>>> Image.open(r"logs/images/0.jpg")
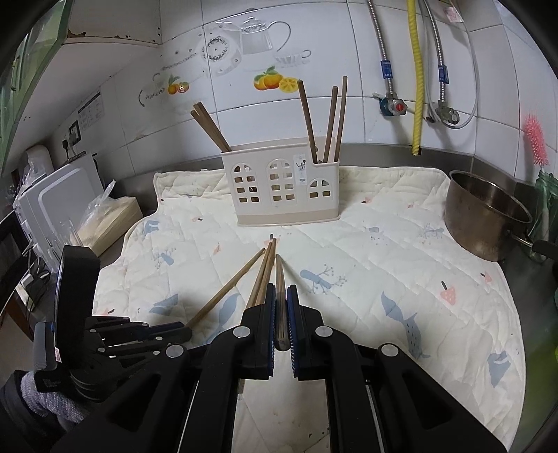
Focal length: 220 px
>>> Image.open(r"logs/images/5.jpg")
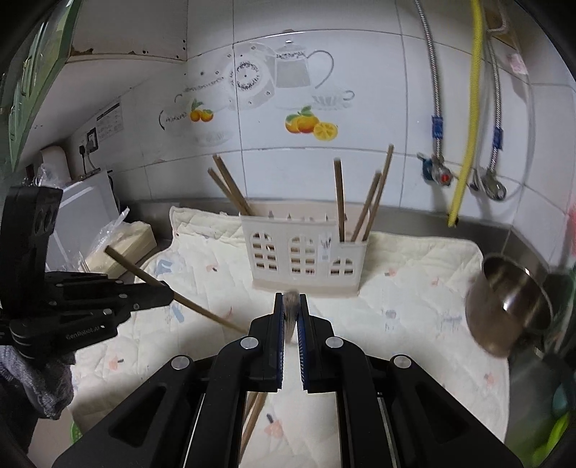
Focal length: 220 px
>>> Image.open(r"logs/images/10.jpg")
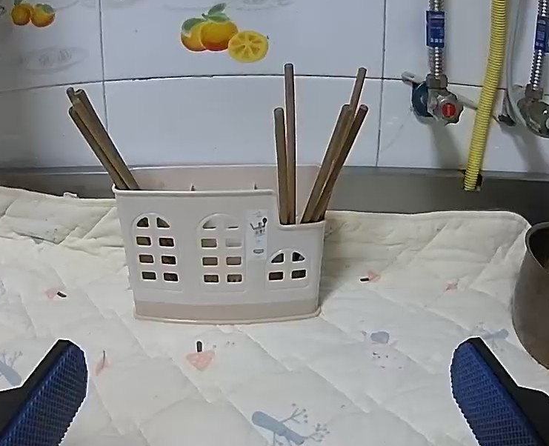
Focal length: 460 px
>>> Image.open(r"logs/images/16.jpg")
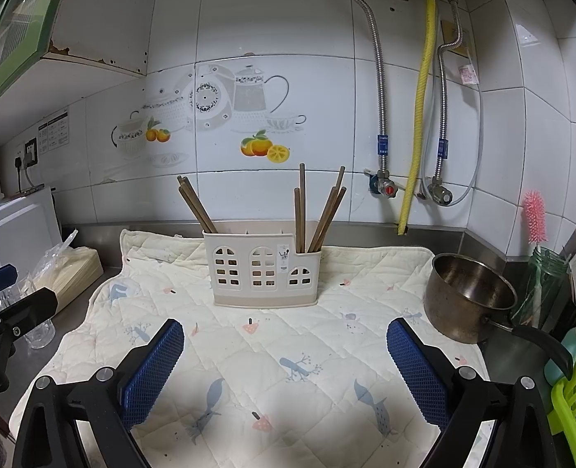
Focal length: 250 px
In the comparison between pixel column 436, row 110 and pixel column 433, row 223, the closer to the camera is pixel column 436, row 110.
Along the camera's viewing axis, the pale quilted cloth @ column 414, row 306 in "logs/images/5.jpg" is thirty-three centimetres out.
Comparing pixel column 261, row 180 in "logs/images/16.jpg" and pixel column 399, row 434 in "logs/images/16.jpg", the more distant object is pixel column 261, row 180 in "logs/images/16.jpg".
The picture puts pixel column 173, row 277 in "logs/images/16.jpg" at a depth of fifty-one centimetres.
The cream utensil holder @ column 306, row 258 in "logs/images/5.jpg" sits thirty-four centimetres from the camera.
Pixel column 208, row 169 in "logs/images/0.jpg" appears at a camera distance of forty-eight centimetres.
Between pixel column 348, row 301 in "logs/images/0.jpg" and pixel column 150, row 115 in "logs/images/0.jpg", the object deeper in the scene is pixel column 150, row 115 in "logs/images/0.jpg".
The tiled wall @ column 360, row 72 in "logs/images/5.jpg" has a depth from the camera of twenty-nine centimetres.
